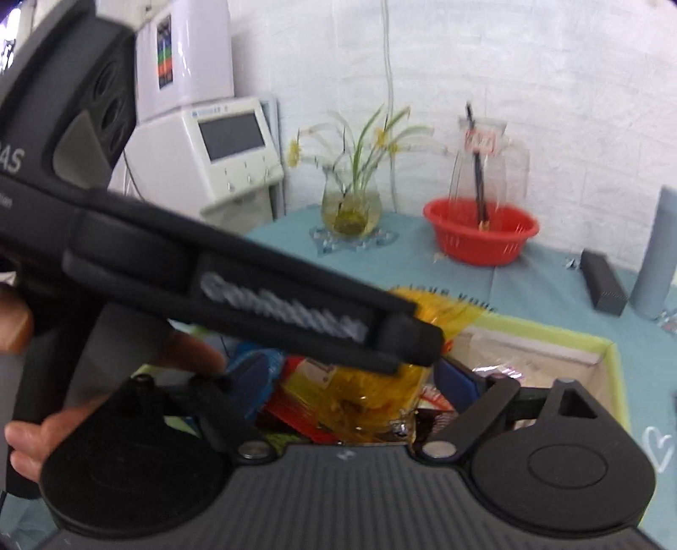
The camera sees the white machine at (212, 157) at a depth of 58 centimeters.
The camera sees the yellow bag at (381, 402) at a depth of 16 centimeters.
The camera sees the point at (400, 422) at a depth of 15 centimeters.
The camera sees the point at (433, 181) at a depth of 58 centimeters.
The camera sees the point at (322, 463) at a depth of 5 centimeters.
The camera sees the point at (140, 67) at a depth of 54 centimeters.
